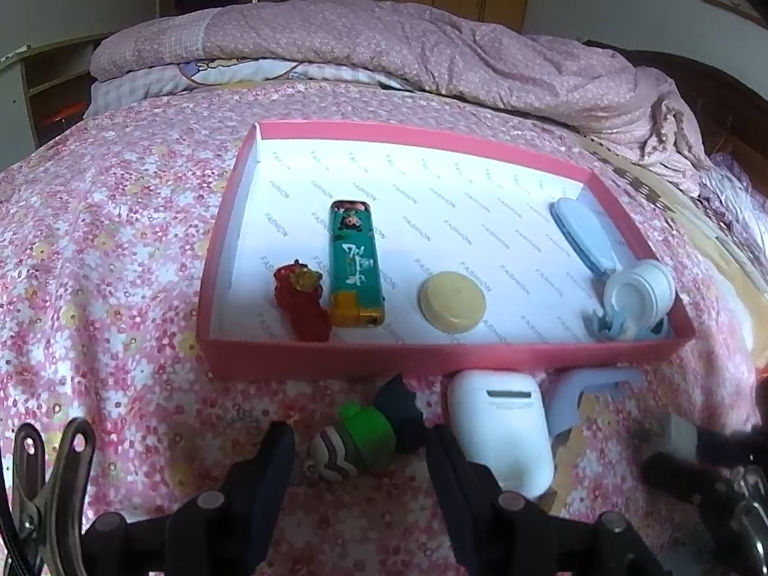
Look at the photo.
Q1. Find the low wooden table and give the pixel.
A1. I can't answer that: there isn't a low wooden table in the photo.

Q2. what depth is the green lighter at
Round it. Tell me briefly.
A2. 17 cm from the camera.

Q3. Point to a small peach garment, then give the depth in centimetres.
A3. I'd need a view that shows the small peach garment, and this one doesn't.

